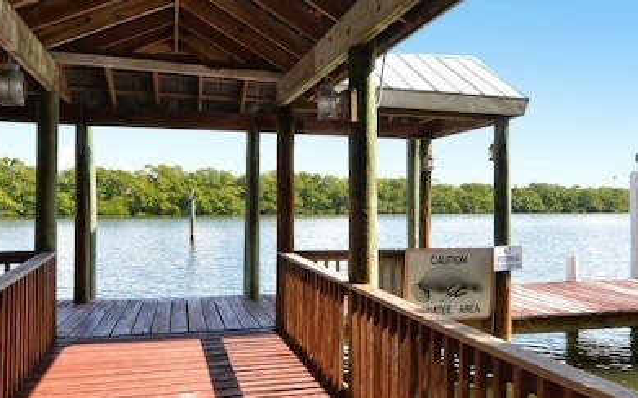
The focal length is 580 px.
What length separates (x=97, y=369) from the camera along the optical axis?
15.6 ft

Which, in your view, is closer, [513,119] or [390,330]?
[390,330]

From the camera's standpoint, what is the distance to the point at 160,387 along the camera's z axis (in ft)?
14.0

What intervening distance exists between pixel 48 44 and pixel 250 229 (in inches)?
153

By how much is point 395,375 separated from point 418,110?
4.92 m

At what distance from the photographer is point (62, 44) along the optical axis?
5.81m

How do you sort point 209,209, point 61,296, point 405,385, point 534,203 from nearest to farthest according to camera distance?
1. point 405,385
2. point 61,296
3. point 209,209
4. point 534,203

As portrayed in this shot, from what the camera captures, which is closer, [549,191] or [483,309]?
[483,309]

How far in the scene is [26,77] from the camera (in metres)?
6.78

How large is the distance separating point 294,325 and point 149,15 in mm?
3398

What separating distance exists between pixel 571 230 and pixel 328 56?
40.4 meters

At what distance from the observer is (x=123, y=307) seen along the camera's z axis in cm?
764

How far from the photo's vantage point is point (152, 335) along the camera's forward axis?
5989 mm

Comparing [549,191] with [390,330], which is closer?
[390,330]

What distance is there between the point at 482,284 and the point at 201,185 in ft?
119

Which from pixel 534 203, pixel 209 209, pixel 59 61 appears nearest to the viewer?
pixel 59 61

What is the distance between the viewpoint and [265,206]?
36408 mm

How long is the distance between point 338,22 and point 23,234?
1072 inches

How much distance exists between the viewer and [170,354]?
205 inches

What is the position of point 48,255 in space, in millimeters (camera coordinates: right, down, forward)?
(-2532, 538, 5578)

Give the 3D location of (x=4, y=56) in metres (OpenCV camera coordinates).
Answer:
(-3.02, -1.36, 5.87)

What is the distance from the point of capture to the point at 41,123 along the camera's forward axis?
20.4 ft

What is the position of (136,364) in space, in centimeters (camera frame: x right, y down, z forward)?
(-153, 140, 490)
